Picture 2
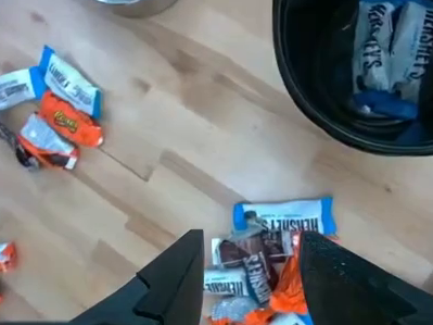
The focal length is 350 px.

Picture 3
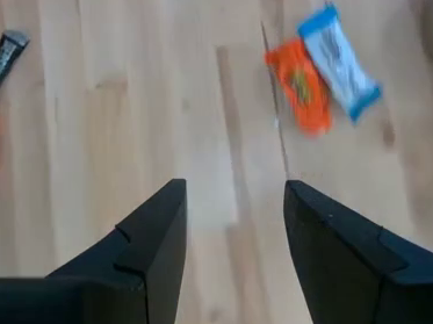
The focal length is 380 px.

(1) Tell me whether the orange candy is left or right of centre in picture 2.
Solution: Left
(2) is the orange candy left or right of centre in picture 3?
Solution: Right
